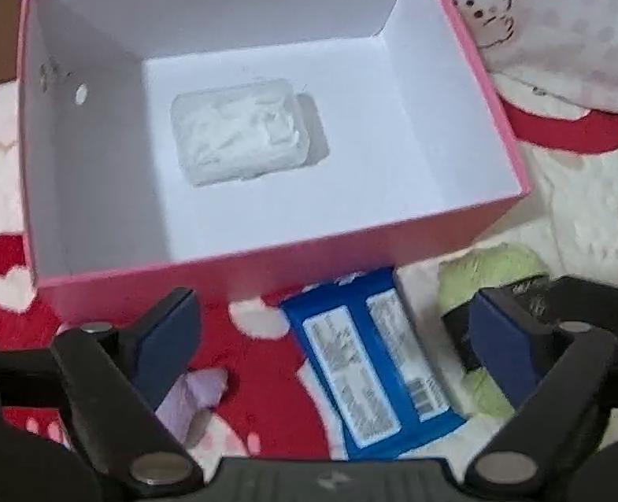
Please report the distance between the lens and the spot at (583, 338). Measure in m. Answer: 0.101m
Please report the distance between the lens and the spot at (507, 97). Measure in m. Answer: 0.471m
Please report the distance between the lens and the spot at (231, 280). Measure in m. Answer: 0.324m
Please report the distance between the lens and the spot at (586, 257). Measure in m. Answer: 0.429m
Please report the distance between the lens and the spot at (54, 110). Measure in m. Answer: 0.394m
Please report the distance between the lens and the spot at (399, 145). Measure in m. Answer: 0.440m
